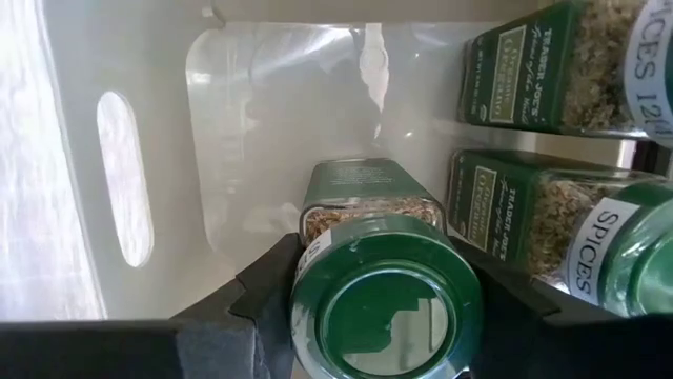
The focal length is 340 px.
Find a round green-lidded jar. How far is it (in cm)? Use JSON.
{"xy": [386, 317], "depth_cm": 7.5}
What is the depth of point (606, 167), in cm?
10.9
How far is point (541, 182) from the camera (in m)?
0.105
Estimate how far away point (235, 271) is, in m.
0.183
